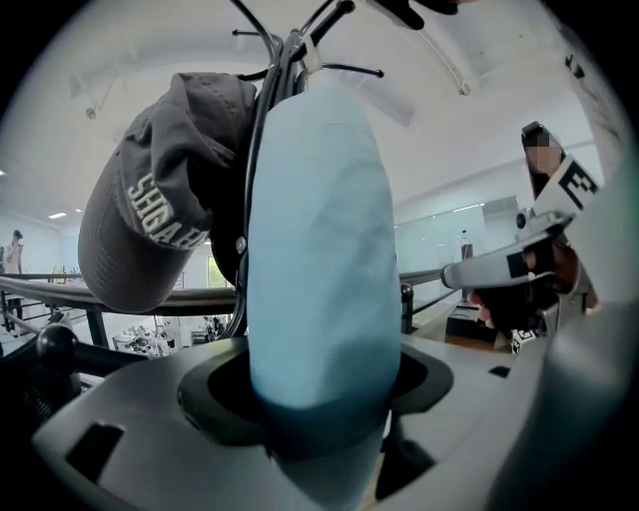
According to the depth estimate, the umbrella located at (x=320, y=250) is 6.4 centimeters from the camera.
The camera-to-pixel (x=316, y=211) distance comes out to 6.6 centimeters.
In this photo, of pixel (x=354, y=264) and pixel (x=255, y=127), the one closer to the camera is pixel (x=354, y=264).
